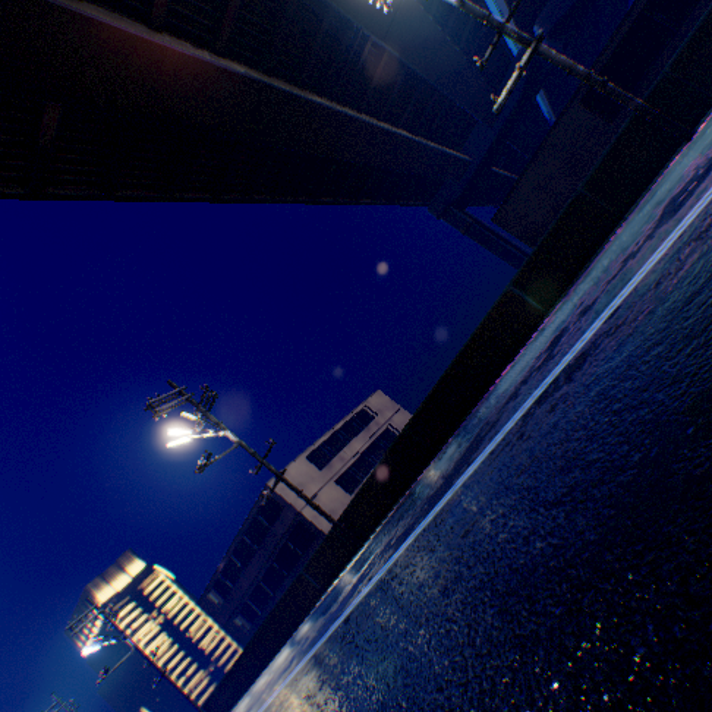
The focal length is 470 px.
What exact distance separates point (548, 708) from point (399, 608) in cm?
307

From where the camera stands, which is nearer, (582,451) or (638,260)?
(582,451)

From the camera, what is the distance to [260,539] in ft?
119

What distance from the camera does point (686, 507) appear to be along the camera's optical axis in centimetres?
136

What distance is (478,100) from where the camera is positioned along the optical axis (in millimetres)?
35230

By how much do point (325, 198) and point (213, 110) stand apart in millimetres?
14231

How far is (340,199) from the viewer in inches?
1230

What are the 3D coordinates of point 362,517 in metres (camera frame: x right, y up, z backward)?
(0.29, -5.84, -16.92)

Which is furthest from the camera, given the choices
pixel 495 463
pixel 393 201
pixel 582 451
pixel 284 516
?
pixel 393 201

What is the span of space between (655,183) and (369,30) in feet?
49.2

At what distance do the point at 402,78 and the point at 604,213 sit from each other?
801 inches

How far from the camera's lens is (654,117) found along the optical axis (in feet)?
31.9

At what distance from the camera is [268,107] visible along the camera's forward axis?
17.8 m

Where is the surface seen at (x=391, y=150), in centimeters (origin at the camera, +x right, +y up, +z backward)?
(228, 1256, -2856)

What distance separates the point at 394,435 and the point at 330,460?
9.82 m

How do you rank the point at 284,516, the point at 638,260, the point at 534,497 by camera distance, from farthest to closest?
the point at 284,516 > the point at 638,260 > the point at 534,497

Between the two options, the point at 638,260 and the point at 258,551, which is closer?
the point at 638,260

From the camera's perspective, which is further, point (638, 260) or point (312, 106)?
point (312, 106)

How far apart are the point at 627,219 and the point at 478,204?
6158cm

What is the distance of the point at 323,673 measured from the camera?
5.56 m

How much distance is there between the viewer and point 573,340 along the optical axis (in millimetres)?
5498

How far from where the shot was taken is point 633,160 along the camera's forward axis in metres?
10.4

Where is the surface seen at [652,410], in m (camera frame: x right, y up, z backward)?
(1.36, -0.25, -2.06)
